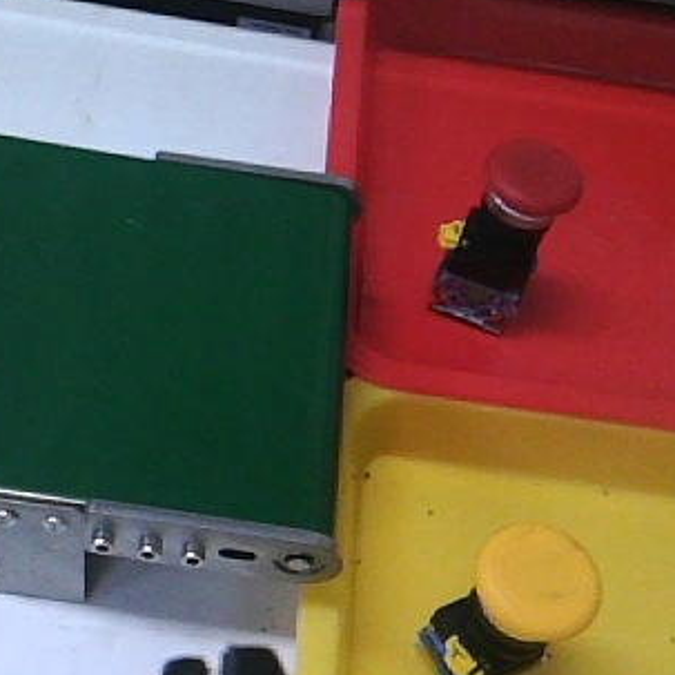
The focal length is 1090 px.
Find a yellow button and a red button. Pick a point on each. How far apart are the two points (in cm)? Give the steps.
Yellow button: at (537, 582), depth ≈ 32.8 cm
Red button: at (537, 177), depth ≈ 41.3 cm
Difference in the image plane ≈ 14.3 cm
Depth difference = 41.3 − 32.8 = 8.5 cm
Distance = √(difference in the image plane² + depth difference²) = √(14.3² + 8.5²) = 16.6 cm
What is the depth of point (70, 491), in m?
0.336
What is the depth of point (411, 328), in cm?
46.7
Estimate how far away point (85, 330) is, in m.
0.369
